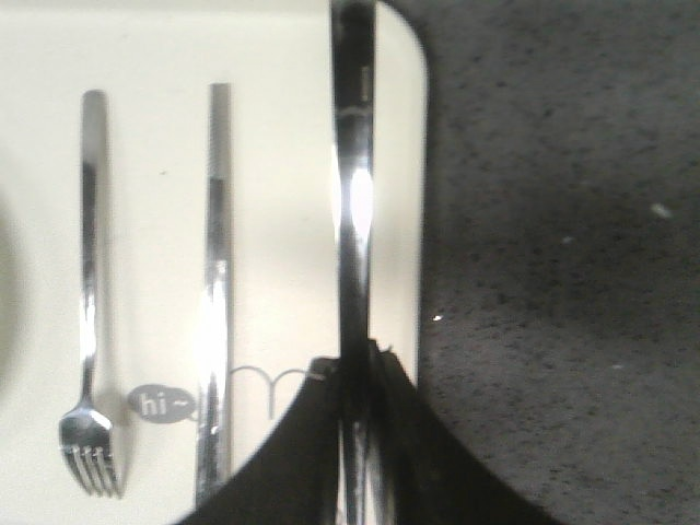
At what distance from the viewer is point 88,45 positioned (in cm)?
23.5

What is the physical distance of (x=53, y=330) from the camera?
246 mm

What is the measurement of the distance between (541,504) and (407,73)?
0.188 m

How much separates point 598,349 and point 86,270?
22.2 cm

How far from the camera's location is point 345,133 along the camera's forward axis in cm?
8.1

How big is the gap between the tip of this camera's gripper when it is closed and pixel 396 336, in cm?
11.3

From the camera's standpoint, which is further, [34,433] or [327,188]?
[34,433]

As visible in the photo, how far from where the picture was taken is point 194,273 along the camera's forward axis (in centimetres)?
23.8

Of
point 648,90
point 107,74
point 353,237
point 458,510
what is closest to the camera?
point 458,510

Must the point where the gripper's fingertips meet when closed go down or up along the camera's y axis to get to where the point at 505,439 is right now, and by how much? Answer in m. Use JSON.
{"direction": "down", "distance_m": 0.048}

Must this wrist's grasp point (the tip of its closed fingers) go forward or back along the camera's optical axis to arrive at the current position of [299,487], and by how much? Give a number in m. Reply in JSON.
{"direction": "back", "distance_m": 0.048}

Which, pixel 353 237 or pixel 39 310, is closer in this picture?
pixel 353 237

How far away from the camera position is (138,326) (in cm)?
24.2

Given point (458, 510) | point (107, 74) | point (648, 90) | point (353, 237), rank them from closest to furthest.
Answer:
point (458, 510) → point (353, 237) → point (648, 90) → point (107, 74)

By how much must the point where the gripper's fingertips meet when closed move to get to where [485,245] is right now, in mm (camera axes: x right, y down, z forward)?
(55, -34, 108)

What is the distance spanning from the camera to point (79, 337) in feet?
0.805

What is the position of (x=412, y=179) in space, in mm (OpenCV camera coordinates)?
(27, -28, 218)

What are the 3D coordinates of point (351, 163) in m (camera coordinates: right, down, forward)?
(0.001, -0.013, 0.082)

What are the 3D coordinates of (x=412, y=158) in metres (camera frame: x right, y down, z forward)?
(0.027, -0.037, 0.218)

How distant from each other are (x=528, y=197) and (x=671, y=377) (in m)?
0.092

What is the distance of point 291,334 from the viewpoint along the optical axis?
0.235 m

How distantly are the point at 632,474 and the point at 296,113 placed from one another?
204 millimetres

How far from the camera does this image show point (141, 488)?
0.247 m

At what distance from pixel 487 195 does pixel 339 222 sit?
148 mm

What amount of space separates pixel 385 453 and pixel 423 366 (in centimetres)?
14.8

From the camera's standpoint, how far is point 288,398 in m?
0.237

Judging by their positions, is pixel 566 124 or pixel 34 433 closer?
pixel 566 124
